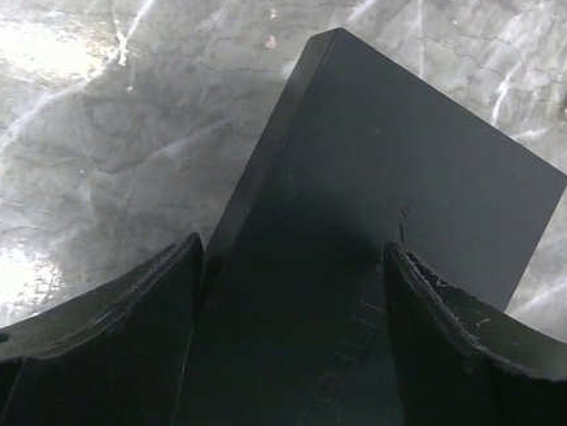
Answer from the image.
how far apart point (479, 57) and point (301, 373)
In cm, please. 12.5
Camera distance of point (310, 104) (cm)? 14.1
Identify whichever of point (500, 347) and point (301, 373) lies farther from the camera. point (301, 373)
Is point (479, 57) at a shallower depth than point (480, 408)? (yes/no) No
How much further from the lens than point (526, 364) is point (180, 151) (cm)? 9.3
